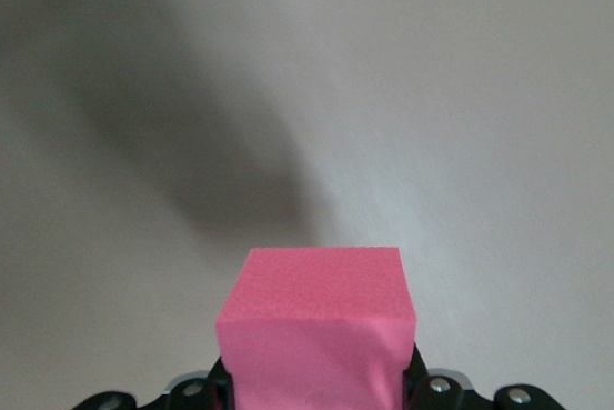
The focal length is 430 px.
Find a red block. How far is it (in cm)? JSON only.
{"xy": [316, 323], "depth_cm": 12.2}
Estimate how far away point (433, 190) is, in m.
0.299
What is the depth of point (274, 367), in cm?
12.4
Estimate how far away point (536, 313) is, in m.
0.317
